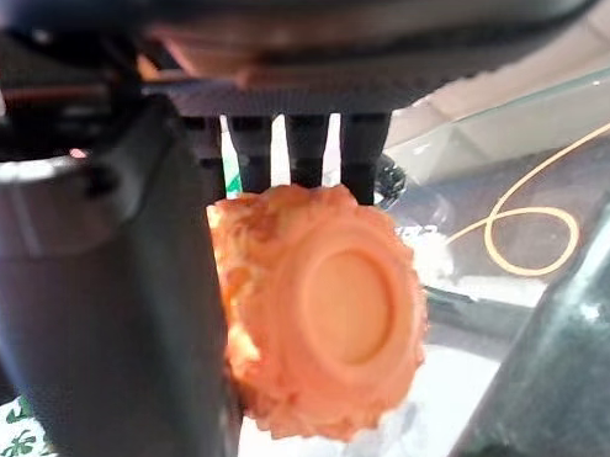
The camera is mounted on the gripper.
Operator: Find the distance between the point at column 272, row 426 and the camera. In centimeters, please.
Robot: Roughly 8.7 cm.
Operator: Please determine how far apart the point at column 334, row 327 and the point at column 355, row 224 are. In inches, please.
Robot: Roughly 1.0 in.
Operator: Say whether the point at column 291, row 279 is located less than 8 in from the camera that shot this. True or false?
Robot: True.
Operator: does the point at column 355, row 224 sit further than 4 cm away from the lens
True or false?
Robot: True.
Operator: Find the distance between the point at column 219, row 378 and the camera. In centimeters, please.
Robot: Roughly 7.3 cm.
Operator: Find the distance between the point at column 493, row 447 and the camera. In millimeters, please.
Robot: Roughly 211 mm.
